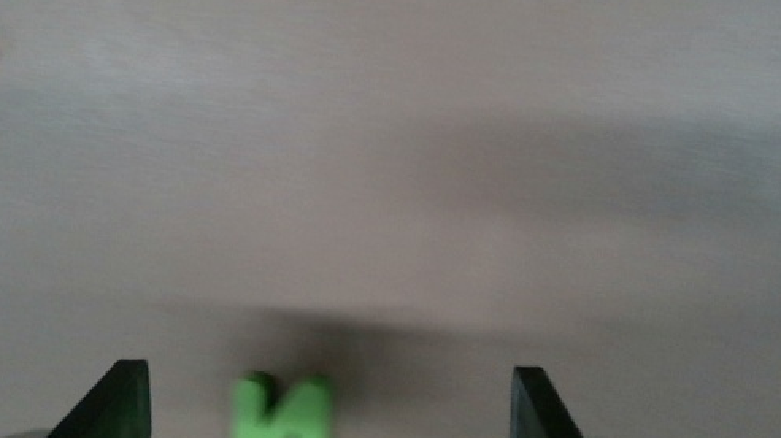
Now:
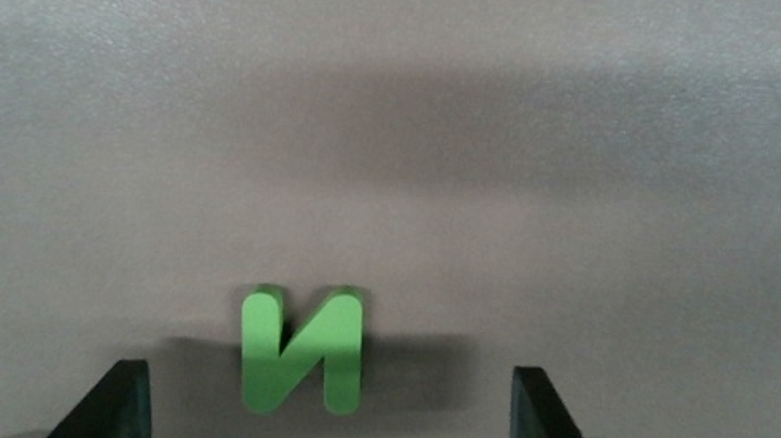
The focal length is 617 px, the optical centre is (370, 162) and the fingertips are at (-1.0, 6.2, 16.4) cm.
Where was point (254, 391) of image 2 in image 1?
out of view
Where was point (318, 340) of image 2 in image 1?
[297, 419]
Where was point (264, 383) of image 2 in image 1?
out of view
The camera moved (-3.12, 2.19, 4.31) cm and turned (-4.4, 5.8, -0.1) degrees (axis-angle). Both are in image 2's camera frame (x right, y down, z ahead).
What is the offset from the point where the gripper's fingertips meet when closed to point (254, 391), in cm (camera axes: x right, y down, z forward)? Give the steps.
Match in image 1: out of view, so can't triangulate
Estimated depth ≈ 15.6 cm
Right of the camera = (x − centre x) × depth / focal length = (254 − 370) × 15.6 / 617 = -2.9 cm
Down from the camera = (y − centre y) × depth / focal length = (391 − 162) × 15.6 / 617 = 5.8 cm
Offset = (right, down, depth) − fingertips = (-2.9, 5.8, 15.6) − (-1.0, 6.2, 16.4) = (-1.9, -0.4, -0.8) cm
If I closed now, would that point be between the fingertips? yes
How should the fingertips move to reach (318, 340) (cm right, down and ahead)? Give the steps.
Match in image 1: (297, 419)
Lens distortion: small
With the camera's turn undone = (297, 419) rotated by (4.4, -5.8, 0.1) degrees = (235, 369)
Shift in x = 235 − 318 = -83 px
Pixels from centre = 235 − 370 = -135 px
Depth = (focal length × move right − pixels from centre × move ahead) / shift = (617 × (-3.12) − (-135) × 4.31) / (-83) = (-1925.04 − (-581.85)) / (-83) = -1343.19 / (-83) = 16.2 cm
Right of the camera = (x − centre x) × depth / focal length = (318 − 370) × 16.2 / 617 = -1.4 cm
Down from the camera = (y − centre y) × depth / focal length = (340 − 162) × 16.2 / 617 = 4.7 cm
Offset = (right, down, depth) − fingertips = (-1.4, 4.7, 16.2) − (-1.0, 6.2, 16.4) = (-0.4, -1.5, -0.2) cm
If I closed now, would that point be between the fingertips? maybe
